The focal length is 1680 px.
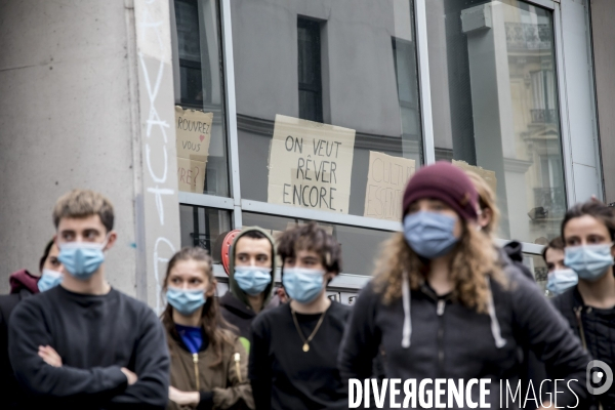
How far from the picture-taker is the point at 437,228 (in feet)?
18.1

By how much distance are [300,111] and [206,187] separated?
1892 millimetres

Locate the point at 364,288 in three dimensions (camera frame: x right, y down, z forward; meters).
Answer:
(0.20, 0.29, 5.85)

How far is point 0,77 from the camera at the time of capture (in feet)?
37.6

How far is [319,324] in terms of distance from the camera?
7.91 m

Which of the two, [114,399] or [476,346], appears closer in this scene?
[476,346]

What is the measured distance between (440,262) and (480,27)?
40.9ft

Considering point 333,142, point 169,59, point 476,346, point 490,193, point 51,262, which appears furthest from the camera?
point 333,142

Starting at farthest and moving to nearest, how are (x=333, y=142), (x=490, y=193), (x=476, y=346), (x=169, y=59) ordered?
(x=333, y=142) > (x=169, y=59) > (x=490, y=193) > (x=476, y=346)

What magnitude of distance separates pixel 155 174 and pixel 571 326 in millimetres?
4019

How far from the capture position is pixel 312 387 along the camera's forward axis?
7612 millimetres

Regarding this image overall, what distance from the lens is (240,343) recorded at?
332 inches

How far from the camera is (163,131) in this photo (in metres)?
11.3

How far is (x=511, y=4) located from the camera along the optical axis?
18.6 meters

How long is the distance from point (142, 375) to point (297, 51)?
7725 mm

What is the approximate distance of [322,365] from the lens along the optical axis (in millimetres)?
7689

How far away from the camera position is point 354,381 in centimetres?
607

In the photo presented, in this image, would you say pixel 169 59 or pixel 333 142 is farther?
pixel 333 142

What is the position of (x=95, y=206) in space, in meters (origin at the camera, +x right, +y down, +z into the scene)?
(-0.87, 0.01, 6.94)

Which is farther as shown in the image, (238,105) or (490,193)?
(238,105)

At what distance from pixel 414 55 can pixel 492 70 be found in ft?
5.99

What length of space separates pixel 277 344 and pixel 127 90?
3580 mm

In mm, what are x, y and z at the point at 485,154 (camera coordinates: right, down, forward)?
(1876, -535, 17703)
